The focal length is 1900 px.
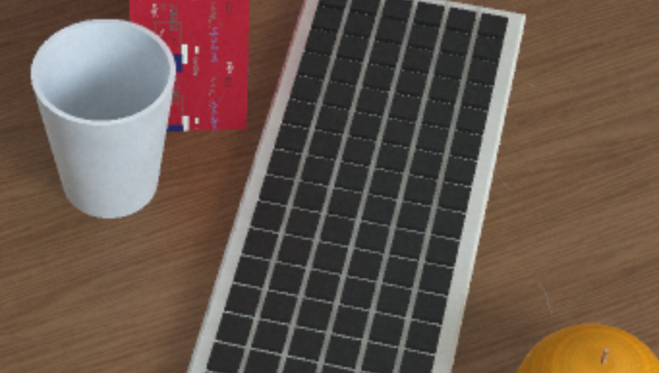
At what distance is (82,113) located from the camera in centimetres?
104.2

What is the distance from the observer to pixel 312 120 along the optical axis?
1.070m

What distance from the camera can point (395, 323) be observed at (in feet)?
3.221

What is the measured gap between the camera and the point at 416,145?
1.059 metres

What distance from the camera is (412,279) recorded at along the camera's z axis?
3.282ft

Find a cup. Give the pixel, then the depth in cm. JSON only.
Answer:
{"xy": [101, 89], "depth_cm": 103.7}

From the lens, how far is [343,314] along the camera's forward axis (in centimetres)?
98.4

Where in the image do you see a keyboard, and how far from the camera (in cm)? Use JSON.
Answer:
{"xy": [348, 265], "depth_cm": 100.7}

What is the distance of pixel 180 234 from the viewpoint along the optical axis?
103.3cm
